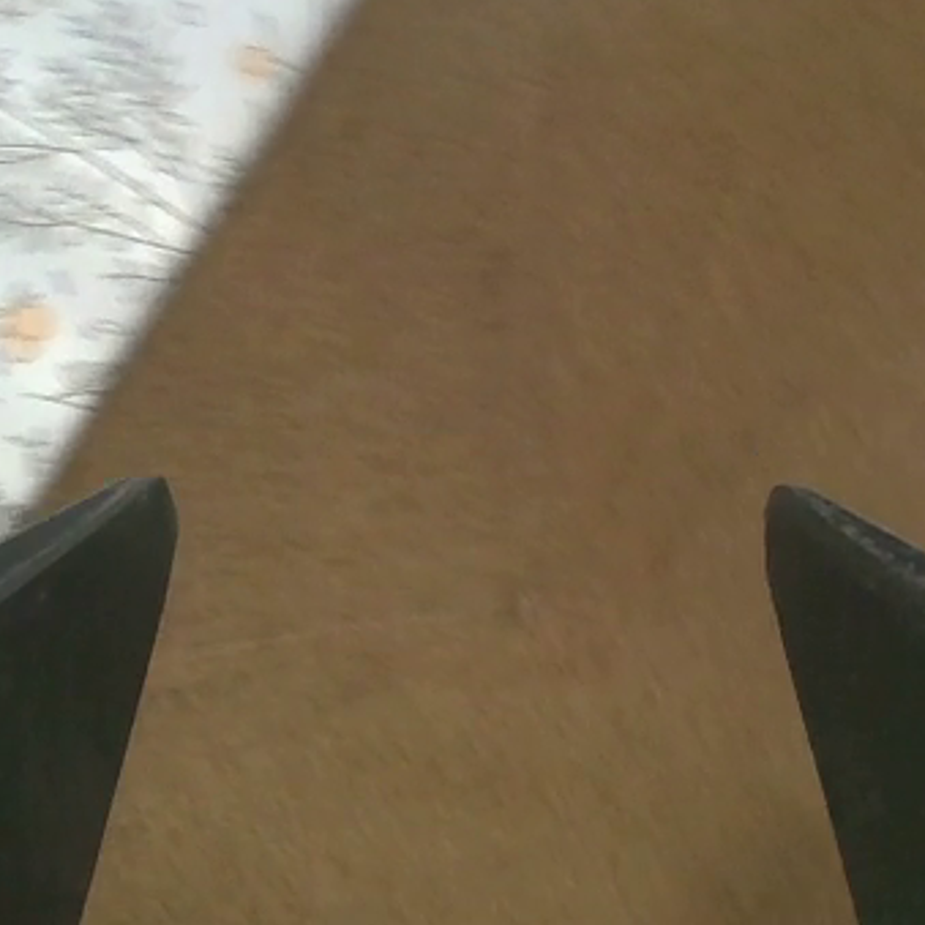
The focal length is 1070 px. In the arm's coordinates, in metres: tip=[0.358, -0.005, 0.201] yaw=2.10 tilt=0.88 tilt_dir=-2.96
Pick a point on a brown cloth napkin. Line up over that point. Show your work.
Brown cloth napkin: at (699, 178)
Where the gripper would land: (240, 400)
Gap right in the image: about 0.153 m
Gap up in the image: about 0.072 m
Image right, in the arm's axes = (cos(yaw), sin(yaw)) = (cos(2.10), sin(2.10)) = (-0.505, 0.863)
Image up, in the arm's axes = (-sin(yaw), cos(yaw)) = (-0.863, -0.505)
Move = gap right * image right + gap up * image up = 0.153 * (-0.505, 0.863) + 0.072 * (-0.863, -0.505) = (-0.139, 0.096) m
Goal = tip + move = (0.358, -0.005) + (-0.139, 0.096) = (0.219, 0.091) m
Distance to move = sqrt((-0.139)^2 + 0.096^2) = 0.169 m
Lined up before the move (within 0.02 m)? 0.169 >= 0.02, so no
